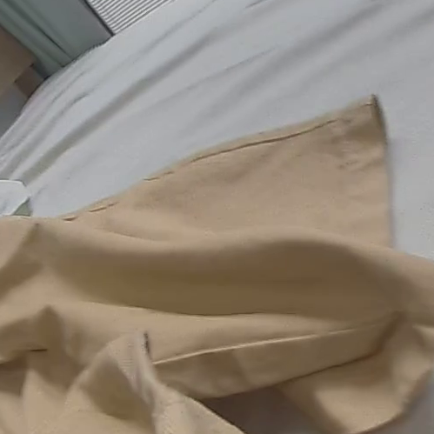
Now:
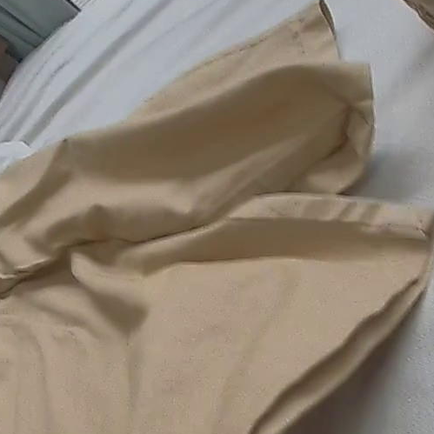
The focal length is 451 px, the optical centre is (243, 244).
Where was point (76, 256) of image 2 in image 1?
[31, 369]
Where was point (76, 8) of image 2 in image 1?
[110, 32]
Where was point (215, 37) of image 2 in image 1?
[238, 111]
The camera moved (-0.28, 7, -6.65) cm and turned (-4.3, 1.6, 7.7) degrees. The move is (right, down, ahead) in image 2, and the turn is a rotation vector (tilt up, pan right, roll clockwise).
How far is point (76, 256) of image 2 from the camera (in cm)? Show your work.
In image 1: (31, 369)
Lens distortion: too large to triangulate
Depth ≈ 32.7 cm
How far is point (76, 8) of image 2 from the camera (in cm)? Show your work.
In image 1: (110, 32)
Lens distortion: too large to triangulate
Depth ≈ 127.4 cm
